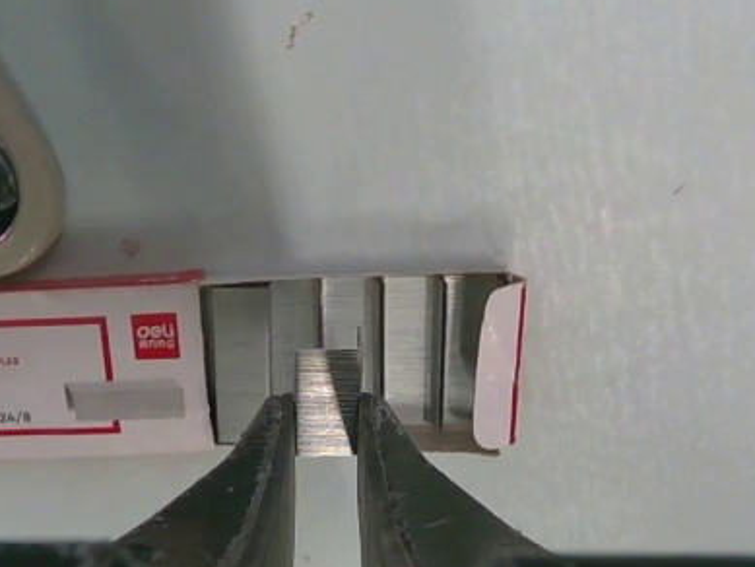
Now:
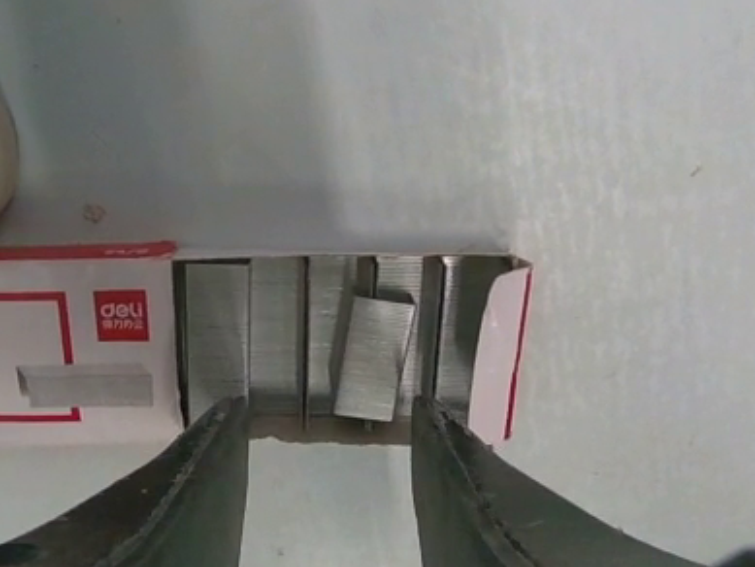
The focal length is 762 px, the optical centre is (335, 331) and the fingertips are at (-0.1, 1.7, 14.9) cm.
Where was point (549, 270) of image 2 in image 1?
[546, 285]
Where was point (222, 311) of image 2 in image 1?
[246, 330]
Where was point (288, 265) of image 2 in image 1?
[303, 287]
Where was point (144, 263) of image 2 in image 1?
[175, 288]
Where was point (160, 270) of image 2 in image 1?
[188, 295]
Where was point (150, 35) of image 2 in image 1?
[177, 90]
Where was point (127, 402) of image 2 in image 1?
[162, 415]
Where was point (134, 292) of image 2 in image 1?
[167, 315]
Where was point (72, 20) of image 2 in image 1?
[111, 80]
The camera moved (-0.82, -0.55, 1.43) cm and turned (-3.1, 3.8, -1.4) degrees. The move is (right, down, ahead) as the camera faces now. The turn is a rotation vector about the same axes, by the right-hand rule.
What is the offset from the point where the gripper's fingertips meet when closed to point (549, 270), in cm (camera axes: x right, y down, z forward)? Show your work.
Match in image 1: (546, 285)
Lens distortion: small
Corrected for the turn = (546, 285) rotated by (3.1, -3.8, 1.4) degrees = (495, 249)
Disparity in x = 495 - 549 = -54 px
Pixels from centre = 495 - 335 = 160 px
Depth = (focal length * move right - pixels from centre * move ahead) / disparity = (762 * (-0.82) - 160 * 1.43) / (-54) = (-624.84 - 228.8) / (-54) = -853.64 / (-54) = 15.8 cm
Right of the camera = (x - centre x) * depth / focal length = (549 - 335) * 15.8 / 762 = 4.4 cm
Down from the camera = (y - centre y) * depth / focal length = (270 - 331) * 15.8 / 762 = -1.3 cm
From the fingertips = (right, down, depth) - fingertips = (4.4, -1.3, 15.8) - (-0.1, 1.7, 14.9) = (4.5, -3.0, 0.9) cm
Is that point where the fingertips would close? no
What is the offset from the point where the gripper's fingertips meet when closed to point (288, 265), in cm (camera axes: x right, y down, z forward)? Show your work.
Match in image 1: (303, 287)
Lens distortion: small
Corrected for the turn = (303, 287) rotated by (3.1, -3.8, 1.4) degrees = (253, 244)
Disparity in x = 253 - 288 = -35 px
Pixels from centre = 253 - 335 = -82 px
Depth = (focal length * move right - pixels from centre * move ahead) / disparity = (762 * (-0.82) - (-82) * 1.43) / (-35) = (-624.84 - (-117.26)) / (-35) = -507.58 / (-35) = 14.5 cm
Right of the camera = (x - centre x) * depth / focal length = (288 - 335) * 14.5 / 762 = -0.9 cm
Down from the camera = (y - centre y) * depth / focal length = (265 - 331) * 14.5 / 762 = -1.3 cm
From the fingertips = (right, down, depth) - fingertips = (-0.9, -1.3, 14.5) - (-0.1, 1.7, 14.9) = (-0.8, -3.0, -0.4) cm
Is that point where the fingertips would close? no
